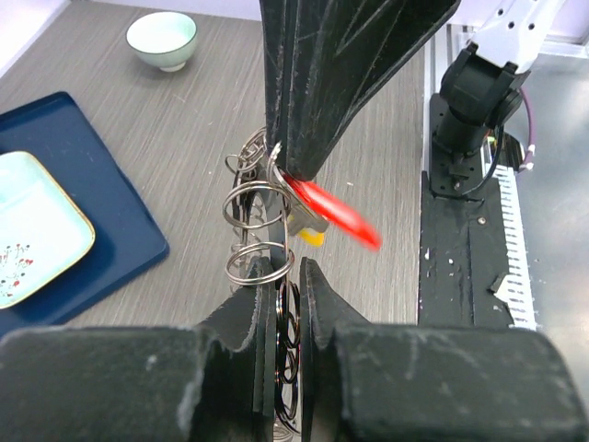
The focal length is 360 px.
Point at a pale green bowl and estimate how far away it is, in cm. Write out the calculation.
Location: (162, 37)
Opposite edges: (127, 41), (195, 41)
Apparent size = 195 - 127 = 68 px
Actual size ≈ 10.6 cm
Distance = focal length · actual size / apparent size = 360 · 10.6 / 68 = 56.1 cm
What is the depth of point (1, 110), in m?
0.556
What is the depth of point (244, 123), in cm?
54.3
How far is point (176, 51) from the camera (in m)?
0.547
